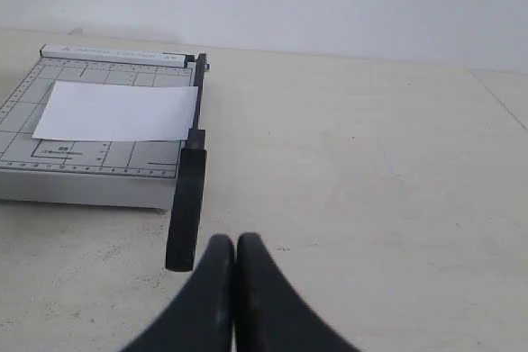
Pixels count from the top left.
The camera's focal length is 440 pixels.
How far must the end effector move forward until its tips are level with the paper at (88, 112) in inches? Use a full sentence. Moving straight along its axis, the tool tip reaches the level of the paper at (88, 112) after 12.0 inches.
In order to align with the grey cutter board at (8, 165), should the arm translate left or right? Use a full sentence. In this image, the grey cutter board at (8, 165) sits on the gripper's left.
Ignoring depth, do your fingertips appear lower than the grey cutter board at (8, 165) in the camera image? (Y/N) Y.
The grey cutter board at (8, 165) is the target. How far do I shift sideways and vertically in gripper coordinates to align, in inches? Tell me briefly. Go 7.0 inches left and 2.5 inches down.
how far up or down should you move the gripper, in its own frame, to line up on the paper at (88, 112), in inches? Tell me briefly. You'd move 1.7 inches down.
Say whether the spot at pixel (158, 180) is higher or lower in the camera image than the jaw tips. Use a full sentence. In the camera image, the spot at pixel (158, 180) appears higher than the jaw tips.
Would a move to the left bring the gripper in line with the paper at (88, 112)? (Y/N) Y
